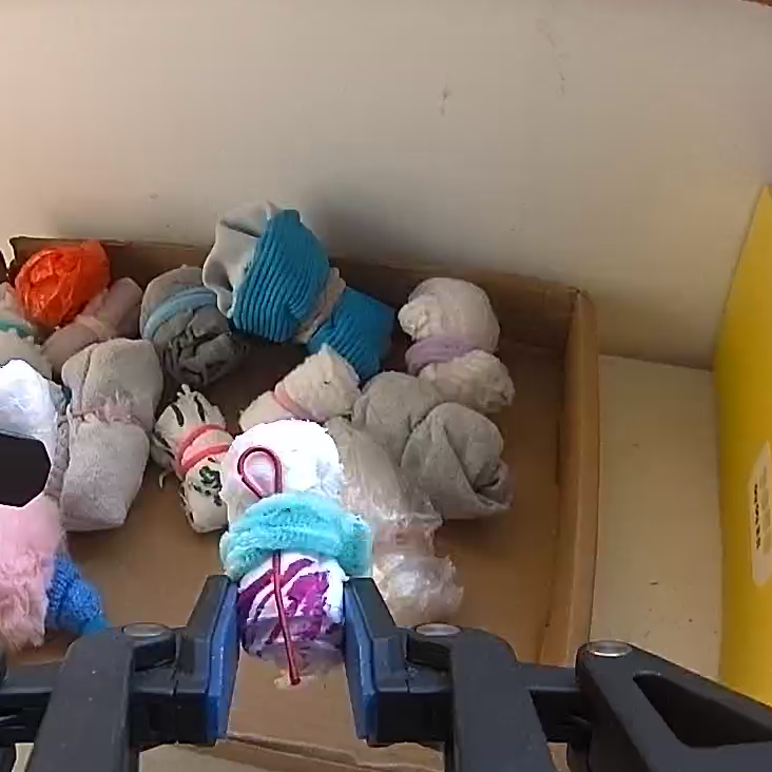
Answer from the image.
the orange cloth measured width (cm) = 5.0
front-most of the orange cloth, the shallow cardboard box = shallow cardboard box
